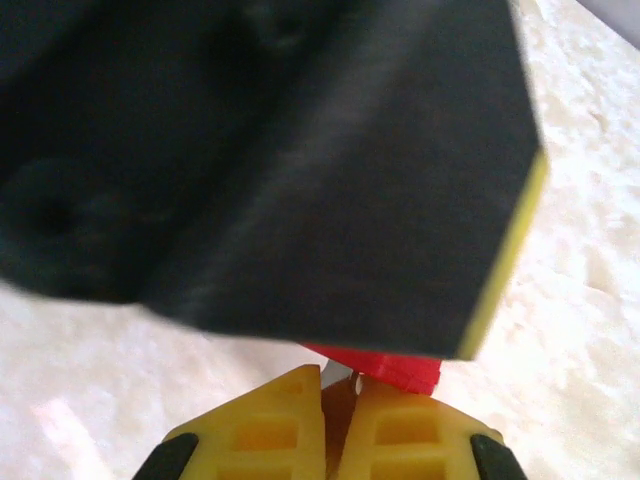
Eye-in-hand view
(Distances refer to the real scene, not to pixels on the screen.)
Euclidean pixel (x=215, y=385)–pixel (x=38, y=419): 11.6 centimeters
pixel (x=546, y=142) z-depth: 37.1 centimeters
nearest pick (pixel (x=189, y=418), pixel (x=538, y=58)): pixel (x=189, y=418)
